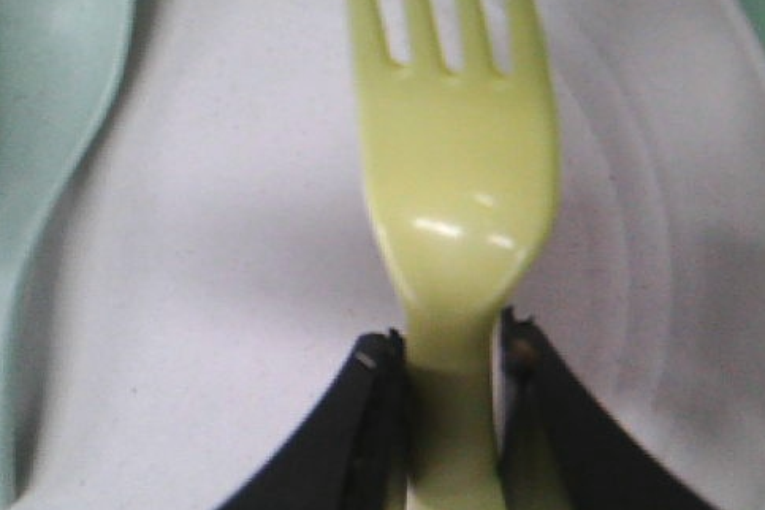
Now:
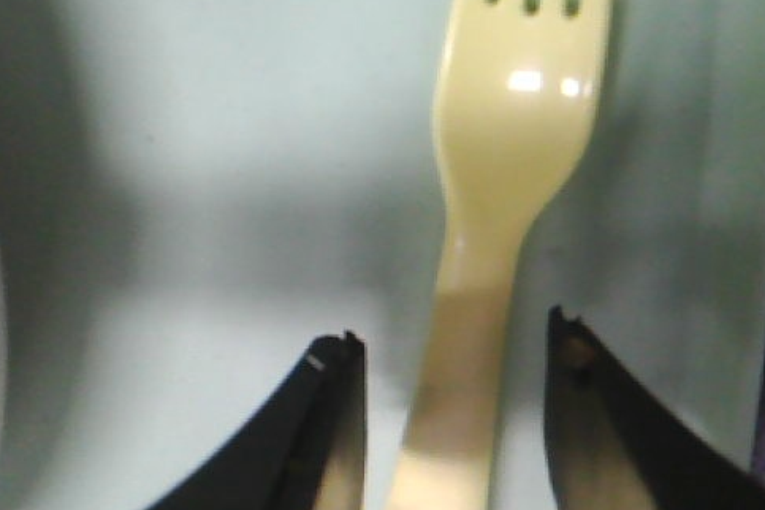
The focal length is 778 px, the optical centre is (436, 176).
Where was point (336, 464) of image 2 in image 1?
on the gripper
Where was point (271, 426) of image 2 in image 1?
on the gripper
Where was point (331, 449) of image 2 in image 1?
on the gripper
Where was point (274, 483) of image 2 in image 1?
on the gripper
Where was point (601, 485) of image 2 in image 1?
on the gripper
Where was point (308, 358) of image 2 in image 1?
on the gripper
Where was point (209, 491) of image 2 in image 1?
on the gripper
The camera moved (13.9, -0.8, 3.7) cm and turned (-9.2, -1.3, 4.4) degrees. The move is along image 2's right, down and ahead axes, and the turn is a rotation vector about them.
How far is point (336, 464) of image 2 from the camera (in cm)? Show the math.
Same point in image 1: it moves with the camera, so can't triangulate
Depth ≈ 9.3 cm
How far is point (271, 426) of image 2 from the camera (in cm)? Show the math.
Same point in image 1: it moves with the camera, so can't triangulate
Depth ≈ 8.6 cm
